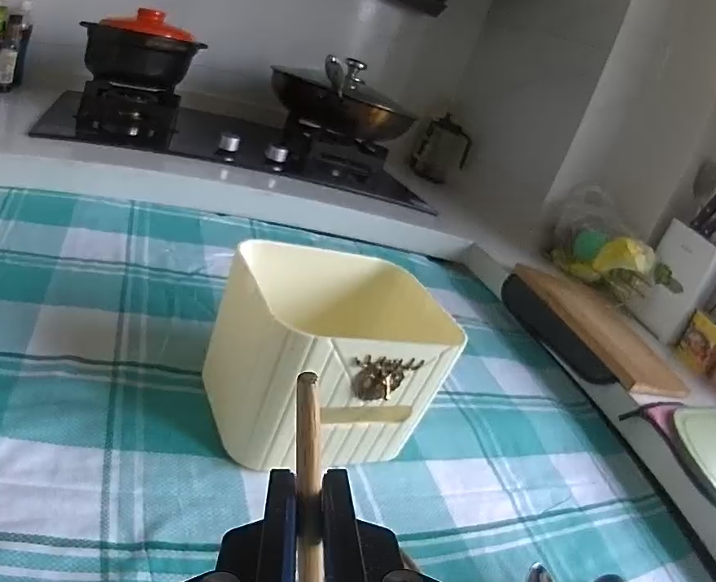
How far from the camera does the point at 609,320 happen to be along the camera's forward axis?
0.815m

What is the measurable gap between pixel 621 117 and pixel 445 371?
0.987 meters

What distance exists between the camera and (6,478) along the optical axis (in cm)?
24.5

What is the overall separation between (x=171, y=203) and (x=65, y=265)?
232 mm

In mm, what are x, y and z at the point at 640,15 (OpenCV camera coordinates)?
(659, -651, 895)

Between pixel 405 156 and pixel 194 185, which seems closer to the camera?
pixel 194 185

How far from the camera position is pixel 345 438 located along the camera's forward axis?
363 mm

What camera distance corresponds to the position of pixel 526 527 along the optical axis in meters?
0.401

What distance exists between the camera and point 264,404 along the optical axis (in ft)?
1.047

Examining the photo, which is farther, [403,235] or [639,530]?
[403,235]

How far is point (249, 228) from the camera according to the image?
2.357 feet

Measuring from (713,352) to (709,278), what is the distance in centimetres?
15.9

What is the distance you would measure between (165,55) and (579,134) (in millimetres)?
859

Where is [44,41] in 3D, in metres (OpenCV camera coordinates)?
(-0.696, -0.615, 0.899)

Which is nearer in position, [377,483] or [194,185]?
[377,483]

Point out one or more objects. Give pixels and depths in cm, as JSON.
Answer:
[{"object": "red-lidded pot", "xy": [143, 43], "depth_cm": 74.3}, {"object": "cutting board", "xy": [601, 328], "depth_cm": 73.8}, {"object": "cream utensil holder", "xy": [333, 352], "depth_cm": 30.7}, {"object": "wooden chopstick", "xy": [308, 438], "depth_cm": 12.7}, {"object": "wok", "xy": [345, 100], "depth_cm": 88.8}, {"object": "hob", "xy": [227, 141], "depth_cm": 80.5}]

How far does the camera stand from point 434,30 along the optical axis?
127.7 cm

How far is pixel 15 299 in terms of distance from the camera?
396mm
